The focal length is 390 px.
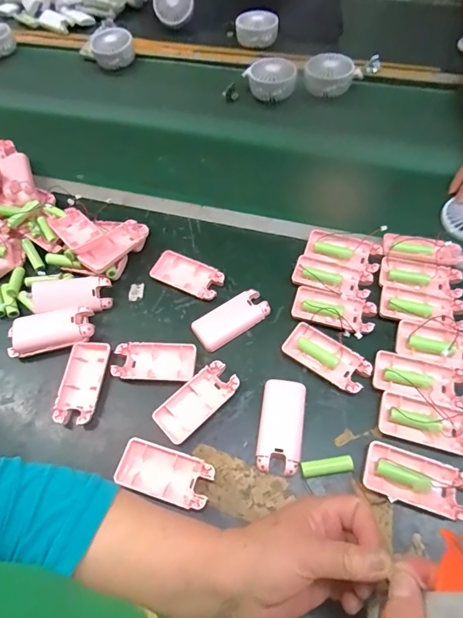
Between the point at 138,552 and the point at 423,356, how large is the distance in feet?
1.131

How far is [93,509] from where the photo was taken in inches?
11.53

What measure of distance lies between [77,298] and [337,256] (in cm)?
34.0

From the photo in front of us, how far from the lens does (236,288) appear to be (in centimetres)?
50.8

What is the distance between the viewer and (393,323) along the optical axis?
1.486ft

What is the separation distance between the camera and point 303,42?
0.816 meters

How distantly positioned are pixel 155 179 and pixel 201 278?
0.835ft

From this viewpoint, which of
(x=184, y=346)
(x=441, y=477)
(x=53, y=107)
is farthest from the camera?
(x=53, y=107)

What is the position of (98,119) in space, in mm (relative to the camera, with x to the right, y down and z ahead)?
(-265, -377, 766)

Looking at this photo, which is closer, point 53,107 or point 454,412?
point 454,412

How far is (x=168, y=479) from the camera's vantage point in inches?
15.22

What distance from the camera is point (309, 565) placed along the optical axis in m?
0.252

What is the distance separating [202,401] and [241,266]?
0.191 metres

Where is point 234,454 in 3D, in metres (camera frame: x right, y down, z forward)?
(0.003, 0.151, 0.400)

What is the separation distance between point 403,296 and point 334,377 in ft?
0.454

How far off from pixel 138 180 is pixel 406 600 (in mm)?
640

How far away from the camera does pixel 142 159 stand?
2.203 ft

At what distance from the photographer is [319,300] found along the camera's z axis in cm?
47.3

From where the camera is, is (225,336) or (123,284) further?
(123,284)

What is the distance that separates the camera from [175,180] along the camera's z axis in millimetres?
664

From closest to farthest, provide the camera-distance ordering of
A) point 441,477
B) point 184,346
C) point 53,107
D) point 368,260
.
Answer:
point 441,477, point 184,346, point 368,260, point 53,107

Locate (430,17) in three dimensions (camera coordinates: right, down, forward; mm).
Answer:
(487, -713, 944)

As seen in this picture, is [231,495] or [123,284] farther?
[123,284]
